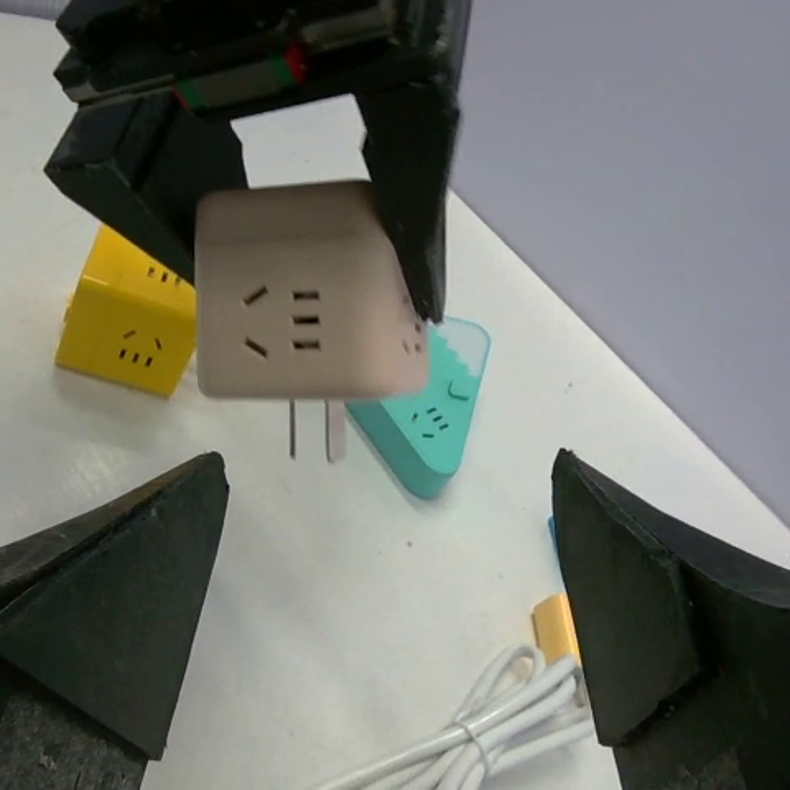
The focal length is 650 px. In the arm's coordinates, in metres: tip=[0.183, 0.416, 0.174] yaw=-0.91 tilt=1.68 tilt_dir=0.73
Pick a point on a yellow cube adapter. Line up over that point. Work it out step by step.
Yellow cube adapter: at (129, 313)
Where the gripper would land: (181, 714)
Offset right in the image ≈ -0.080 m
Offset up in the image ≈ 0.143 m
Image right, in the arm's axes = (cos(yaw), sin(yaw)) = (cos(-0.91), sin(-0.91)) = (0.614, -0.790)
Image up, in the arm's axes = (-sin(yaw), cos(yaw)) = (0.790, 0.614)
Move = offset right × image right + offset up × image up = -0.080 × (0.614, -0.790) + 0.143 × (0.790, 0.614) = (0.064, 0.151) m
New position = tip + move = (0.183, 0.416) + (0.064, 0.151) = (0.247, 0.567) m
Distance to move = √(0.064² + 0.151²) = 0.164 m
Lined up already (within 0.02 m)? 0.164 ≥ 0.02, so no
